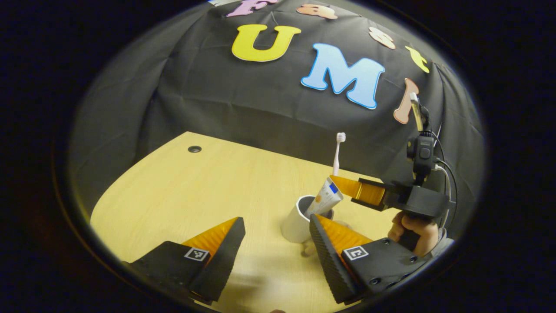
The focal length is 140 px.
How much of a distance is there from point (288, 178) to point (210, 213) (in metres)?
0.315

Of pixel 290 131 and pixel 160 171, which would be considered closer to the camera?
pixel 160 171

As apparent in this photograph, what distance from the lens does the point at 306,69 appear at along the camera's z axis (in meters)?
0.503

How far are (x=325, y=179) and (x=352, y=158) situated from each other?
0.857 ft

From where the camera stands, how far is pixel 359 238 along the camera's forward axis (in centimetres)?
8.2

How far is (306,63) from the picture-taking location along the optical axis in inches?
19.08

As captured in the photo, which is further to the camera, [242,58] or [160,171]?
[242,58]

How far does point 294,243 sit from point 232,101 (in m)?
0.689

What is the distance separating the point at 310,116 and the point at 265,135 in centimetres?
24.4

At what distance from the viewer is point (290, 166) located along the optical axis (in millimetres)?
599

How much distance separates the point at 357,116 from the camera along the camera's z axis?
0.589 m

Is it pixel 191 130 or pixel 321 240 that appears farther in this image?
pixel 191 130

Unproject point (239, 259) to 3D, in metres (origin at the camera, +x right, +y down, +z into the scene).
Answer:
(-0.075, 0.214, 0.196)

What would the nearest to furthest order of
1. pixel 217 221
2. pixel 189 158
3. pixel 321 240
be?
pixel 321 240 → pixel 217 221 → pixel 189 158

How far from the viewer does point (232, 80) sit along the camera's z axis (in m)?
0.543

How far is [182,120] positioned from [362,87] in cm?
99.6

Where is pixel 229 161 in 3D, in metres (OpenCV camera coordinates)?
(-0.184, 0.000, 0.503)

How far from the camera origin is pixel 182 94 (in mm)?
558

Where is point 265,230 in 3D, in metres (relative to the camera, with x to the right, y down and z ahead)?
(-0.030, 0.180, 0.281)

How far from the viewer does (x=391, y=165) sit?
68.4 cm

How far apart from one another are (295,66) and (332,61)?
0.190m

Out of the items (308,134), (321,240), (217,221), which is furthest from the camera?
(308,134)

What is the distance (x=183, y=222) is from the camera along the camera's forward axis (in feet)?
0.736
